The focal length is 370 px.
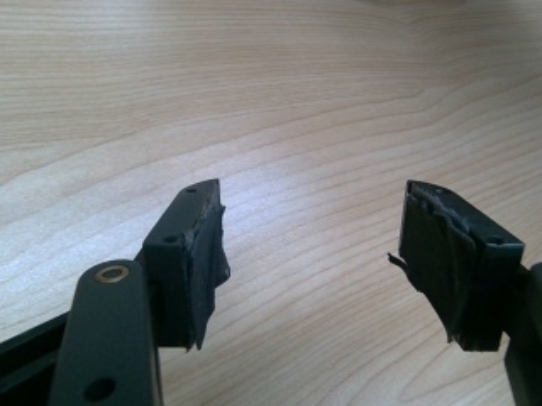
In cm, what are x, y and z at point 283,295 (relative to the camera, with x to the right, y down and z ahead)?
(0.5, 3.5, 13.9)

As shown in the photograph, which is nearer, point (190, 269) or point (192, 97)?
point (190, 269)

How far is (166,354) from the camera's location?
0.390 ft

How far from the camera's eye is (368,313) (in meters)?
0.149

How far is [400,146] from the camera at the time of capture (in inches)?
7.45

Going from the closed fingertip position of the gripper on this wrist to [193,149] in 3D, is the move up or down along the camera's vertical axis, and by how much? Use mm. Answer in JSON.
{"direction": "up", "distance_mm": 23}

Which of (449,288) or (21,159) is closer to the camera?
(449,288)

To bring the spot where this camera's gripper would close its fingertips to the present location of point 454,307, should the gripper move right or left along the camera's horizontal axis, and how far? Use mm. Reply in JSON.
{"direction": "right", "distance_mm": 27}

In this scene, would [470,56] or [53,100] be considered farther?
[470,56]

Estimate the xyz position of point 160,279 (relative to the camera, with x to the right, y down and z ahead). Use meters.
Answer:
(-0.022, 0.015, 0.072)

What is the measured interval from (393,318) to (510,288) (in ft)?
0.289

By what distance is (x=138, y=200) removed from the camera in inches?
5.23

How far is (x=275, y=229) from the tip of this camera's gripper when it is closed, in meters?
0.039

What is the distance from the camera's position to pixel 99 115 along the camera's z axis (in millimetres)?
139

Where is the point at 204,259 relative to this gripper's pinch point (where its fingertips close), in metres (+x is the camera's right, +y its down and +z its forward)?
(-0.026, 0.011, -0.029)

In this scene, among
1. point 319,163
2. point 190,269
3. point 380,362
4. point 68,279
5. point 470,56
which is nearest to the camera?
point 190,269

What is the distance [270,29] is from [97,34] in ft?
0.266

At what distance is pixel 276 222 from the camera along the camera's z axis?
5.88 inches

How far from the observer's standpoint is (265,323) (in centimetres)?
13.3

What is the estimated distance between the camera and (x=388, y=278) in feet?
0.520

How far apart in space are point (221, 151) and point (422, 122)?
11.8 cm

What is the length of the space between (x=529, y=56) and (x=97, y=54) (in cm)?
29.5

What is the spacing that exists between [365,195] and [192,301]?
0.115 m

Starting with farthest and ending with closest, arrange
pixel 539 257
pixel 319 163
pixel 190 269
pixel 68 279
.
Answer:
pixel 539 257 → pixel 319 163 → pixel 68 279 → pixel 190 269

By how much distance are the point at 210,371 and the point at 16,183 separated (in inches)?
3.50

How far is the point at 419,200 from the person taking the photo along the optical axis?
0.092m

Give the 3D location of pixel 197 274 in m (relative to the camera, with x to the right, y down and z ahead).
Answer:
(-0.015, 0.015, 0.078)
